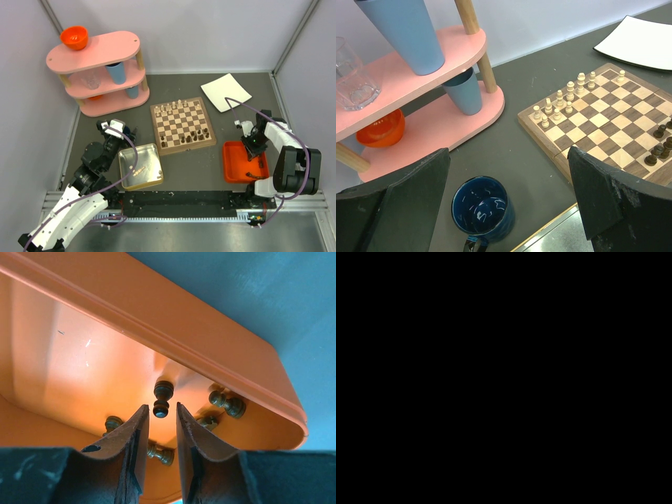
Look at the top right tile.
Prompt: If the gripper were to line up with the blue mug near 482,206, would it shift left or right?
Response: Left

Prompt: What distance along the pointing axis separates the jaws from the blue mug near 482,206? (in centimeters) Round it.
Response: Approximately 5 cm

